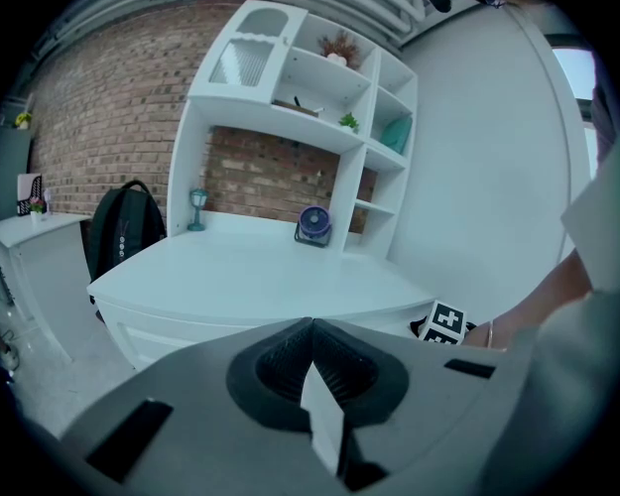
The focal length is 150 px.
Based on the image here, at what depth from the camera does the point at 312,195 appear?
0.85 m

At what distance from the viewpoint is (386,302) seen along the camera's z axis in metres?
0.35

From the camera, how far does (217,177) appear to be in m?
0.66

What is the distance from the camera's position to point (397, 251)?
0.80 metres

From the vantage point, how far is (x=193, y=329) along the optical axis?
7.79 inches

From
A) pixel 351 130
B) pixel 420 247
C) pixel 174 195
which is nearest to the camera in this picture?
pixel 174 195

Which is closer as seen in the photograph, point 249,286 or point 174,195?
point 249,286

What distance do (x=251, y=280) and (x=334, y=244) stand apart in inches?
18.29

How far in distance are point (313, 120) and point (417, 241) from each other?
29.09 inches

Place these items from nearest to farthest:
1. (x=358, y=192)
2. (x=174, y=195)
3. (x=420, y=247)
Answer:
1. (x=174, y=195)
2. (x=420, y=247)
3. (x=358, y=192)

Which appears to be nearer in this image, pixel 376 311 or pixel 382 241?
pixel 376 311

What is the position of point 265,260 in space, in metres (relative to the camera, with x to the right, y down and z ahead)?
(-0.138, 0.039, 0.452)

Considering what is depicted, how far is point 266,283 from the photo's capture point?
1.093 ft

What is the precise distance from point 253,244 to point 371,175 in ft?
2.67

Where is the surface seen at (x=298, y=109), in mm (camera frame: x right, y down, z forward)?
(-48, -548, 464)

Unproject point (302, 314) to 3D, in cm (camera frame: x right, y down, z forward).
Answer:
(-1.4, 12.2, 25.9)

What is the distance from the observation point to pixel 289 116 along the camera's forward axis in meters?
0.44

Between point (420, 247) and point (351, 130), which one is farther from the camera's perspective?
point (420, 247)

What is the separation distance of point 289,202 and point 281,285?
59.4 cm

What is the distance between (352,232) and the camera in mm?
925

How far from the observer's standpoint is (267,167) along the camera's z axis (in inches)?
28.32

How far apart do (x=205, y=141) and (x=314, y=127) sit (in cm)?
55.8

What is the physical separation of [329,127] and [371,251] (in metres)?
0.66
